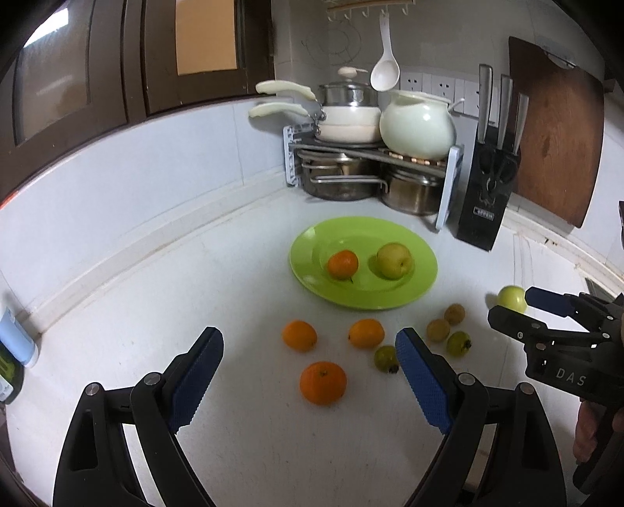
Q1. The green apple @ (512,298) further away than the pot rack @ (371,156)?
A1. Nope

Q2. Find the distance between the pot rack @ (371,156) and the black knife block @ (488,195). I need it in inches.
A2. Somewhere around 9.4in.

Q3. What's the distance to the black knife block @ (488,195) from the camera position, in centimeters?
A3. 33.1cm or so.

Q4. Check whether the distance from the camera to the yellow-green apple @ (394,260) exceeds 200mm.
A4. Yep

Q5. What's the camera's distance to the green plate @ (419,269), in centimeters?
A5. The depth is 32.3cm.

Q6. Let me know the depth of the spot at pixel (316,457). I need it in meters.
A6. Roughly 0.157m from the viewpoint.

